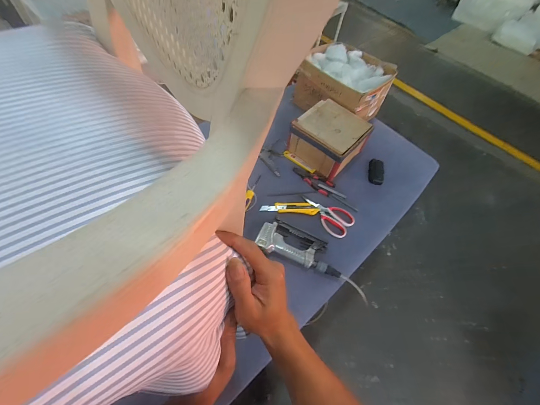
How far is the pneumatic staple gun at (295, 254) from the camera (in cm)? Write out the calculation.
Opposite edges: (254, 240), (340, 273)
Actual span across the view ≈ 26.4 cm
Apparent span = √((340 - 254)² + (273 - 240)²) = 92 px
Focal length ≈ 250 px
Distance from the camera = focal length · actual span / apparent span = 250 · 26.4 / 92 = 71.7 cm
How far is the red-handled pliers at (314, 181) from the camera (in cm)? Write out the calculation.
Opposite edges: (293, 171), (336, 191)
Actual span across the view ≈ 16.3 cm
Apparent span = √((336 - 293)² + (191 - 171)²) = 47 px
Distance from the camera = focal length · actual span / apparent span = 250 · 16.3 / 47 = 86.7 cm
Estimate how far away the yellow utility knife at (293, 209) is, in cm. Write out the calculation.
Opposite edges: (261, 206), (319, 210)
Actual span across the view ≈ 18.5 cm
Apparent span = √((319 - 261)² + (210 - 206)²) = 58 px
Distance from the camera = focal length · actual span / apparent span = 250 · 18.5 / 58 = 79.7 cm
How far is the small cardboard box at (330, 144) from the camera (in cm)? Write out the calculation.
Opposite edges: (294, 119), (355, 156)
Actual span across the view ≈ 25.6 cm
Apparent span = √((355 - 294)² + (156 - 119)²) = 71 px
Distance from the camera = focal length · actual span / apparent span = 250 · 25.6 / 71 = 90.1 cm
